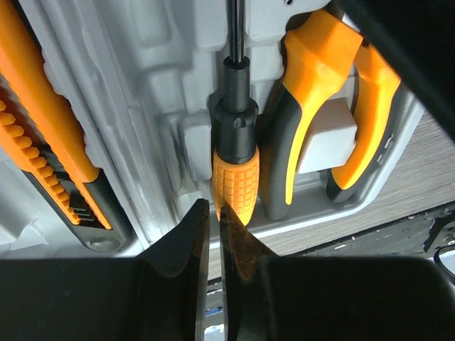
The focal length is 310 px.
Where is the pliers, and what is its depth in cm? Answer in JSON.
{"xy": [326, 45], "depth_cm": 9.4}
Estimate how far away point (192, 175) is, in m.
0.135
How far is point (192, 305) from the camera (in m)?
0.081
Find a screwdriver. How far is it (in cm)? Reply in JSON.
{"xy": [237, 109], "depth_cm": 10.8}
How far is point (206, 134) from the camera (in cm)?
11.9
